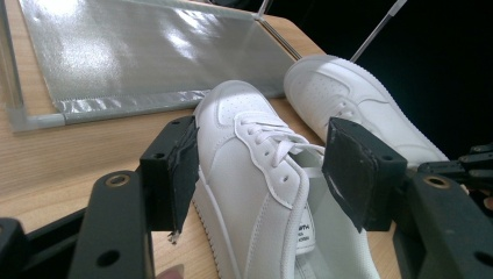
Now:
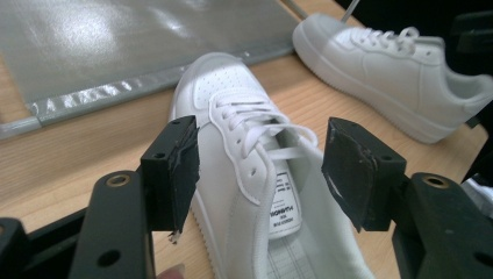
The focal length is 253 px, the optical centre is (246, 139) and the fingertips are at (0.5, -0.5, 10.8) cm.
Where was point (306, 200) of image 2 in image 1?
[320, 222]
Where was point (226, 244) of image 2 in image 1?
[250, 252]
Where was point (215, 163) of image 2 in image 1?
[241, 173]
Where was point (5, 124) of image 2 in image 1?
[30, 117]
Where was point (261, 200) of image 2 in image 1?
[294, 204]
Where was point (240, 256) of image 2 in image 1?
[267, 262]
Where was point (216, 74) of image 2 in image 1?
[238, 98]
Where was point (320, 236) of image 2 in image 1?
[334, 259]
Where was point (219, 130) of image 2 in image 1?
[245, 144]
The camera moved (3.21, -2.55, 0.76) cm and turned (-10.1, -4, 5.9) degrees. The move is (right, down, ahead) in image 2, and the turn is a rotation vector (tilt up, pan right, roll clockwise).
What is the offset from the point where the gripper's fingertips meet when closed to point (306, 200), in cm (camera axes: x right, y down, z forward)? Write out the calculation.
Match in image 1: (320, 222)
Lens distortion: small
With the camera's turn undone = (320, 222) rotated by (10.1, 4, -5.9) degrees = (342, 168)
Shift in x = 342 - 306 = 36 px
Pixels from centre = 342 - 246 = 96 px
Depth = (focal length × move right - pixels from centre × move ahead) / shift = (253 × 3.21 - 96 × 0.76) / 36 = (812.13 - 72.96) / 36 = 739.17 / 36 = 20.5 cm
Right of the camera = (x - centre x) × depth / focal length = (306 - 246) × 20.5 / 253 = 4.9 cm
Down from the camera = (y - centre y) × depth / focal length = (200 - 139) × 20.5 / 253 = 4.9 cm
From the fingertips = (right, down, depth) - fingertips = (4.9, 4.9, 20.5) - (0.5, -0.5, 10.8) = (4.4, 5.4, 9.7) cm
Between the fingers? no
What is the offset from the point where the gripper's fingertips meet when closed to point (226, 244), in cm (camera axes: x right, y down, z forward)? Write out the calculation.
Match in image 1: (250, 252)
Lens distortion: small
With the camera's turn undone = (250, 252) rotated by (10.1, 4, -5.9) degrees = (276, 201)
Shift in x = 276 - 226 = 50 px
Pixels from centre = 276 - 246 = 30 px
Depth = (focal length × move right - pixels from centre × move ahead) / shift = (253 × 3.21 - 30 × 0.76) / 50 = (812.13 - 22.8) / 50 = 789.33 / 50 = 15.8 cm
Right of the camera = (x - centre x) × depth / focal length = (226 - 246) × 15.8 / 253 = -1.2 cm
Down from the camera = (y - centre y) × depth / focal length = (244 - 139) × 15.8 / 253 = 6.6 cm
From the fingertips = (right, down, depth) - fingertips = (-1.2, 6.6, 15.8) - (0.5, -0.5, 10.8) = (-1.7, 7.1, 5.0) cm
Between the fingers? no
